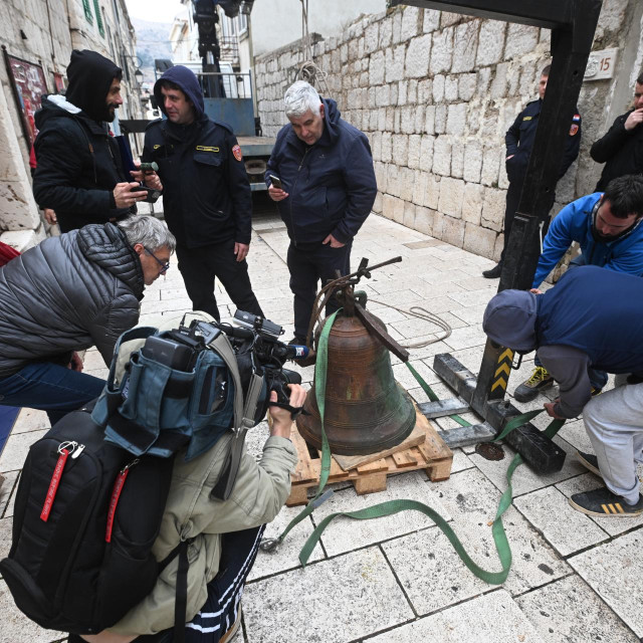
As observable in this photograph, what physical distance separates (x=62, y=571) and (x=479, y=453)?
7.89ft

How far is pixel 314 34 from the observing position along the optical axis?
10484 millimetres

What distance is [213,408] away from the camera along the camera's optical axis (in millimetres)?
1058

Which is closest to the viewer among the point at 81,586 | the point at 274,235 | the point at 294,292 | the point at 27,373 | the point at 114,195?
the point at 81,586

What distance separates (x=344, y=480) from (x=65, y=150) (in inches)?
106

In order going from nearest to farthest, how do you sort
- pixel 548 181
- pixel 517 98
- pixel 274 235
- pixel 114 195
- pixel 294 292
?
pixel 548 181
pixel 114 195
pixel 294 292
pixel 517 98
pixel 274 235

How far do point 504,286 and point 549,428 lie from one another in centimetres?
93

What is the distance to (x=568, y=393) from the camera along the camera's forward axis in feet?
7.00

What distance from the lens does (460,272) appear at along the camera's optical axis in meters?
5.78

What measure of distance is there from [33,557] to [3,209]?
15.7ft

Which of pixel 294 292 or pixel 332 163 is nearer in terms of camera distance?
pixel 332 163

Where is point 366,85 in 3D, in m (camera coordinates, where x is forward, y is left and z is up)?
(8.54, -0.91, 4.78)

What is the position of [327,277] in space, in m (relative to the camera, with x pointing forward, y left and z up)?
(3.58, -0.05, 0.37)

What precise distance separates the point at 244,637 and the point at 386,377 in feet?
4.60

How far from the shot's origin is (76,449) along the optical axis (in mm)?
1034

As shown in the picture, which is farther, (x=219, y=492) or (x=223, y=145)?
(x=223, y=145)

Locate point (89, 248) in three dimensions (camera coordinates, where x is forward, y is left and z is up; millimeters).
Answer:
(1873, 1032, 324)

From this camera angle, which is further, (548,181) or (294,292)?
(294,292)

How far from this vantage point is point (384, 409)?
2457mm

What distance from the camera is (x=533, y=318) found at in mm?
2166

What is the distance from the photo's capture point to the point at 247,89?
15.1 meters

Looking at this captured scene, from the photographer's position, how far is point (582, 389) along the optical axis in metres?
2.09

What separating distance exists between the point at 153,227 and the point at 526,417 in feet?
8.17
